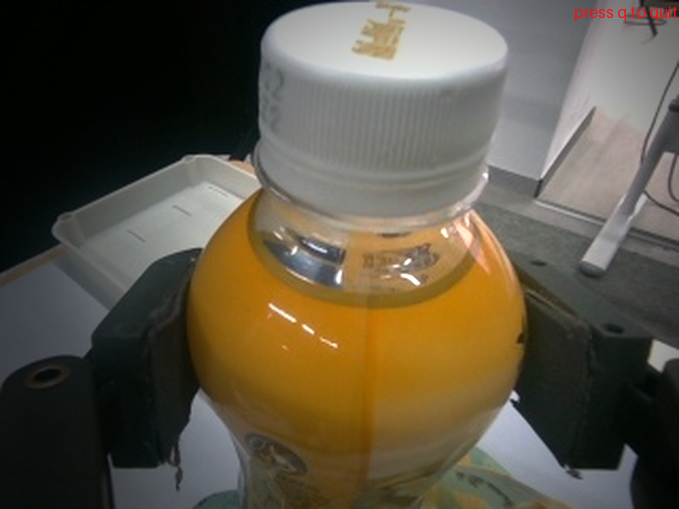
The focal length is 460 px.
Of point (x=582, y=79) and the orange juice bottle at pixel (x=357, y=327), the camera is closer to the orange juice bottle at pixel (x=357, y=327).
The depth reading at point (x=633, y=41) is 3.04m.
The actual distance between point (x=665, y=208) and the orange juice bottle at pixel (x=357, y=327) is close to 1.96m.
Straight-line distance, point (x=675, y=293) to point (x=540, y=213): 0.46m.
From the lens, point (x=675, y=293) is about 1.36m away.
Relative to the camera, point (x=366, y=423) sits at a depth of 0.07m.
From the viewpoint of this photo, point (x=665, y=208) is 1.67m away.
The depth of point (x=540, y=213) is 1.65m.
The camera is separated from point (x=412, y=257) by 0.07m.
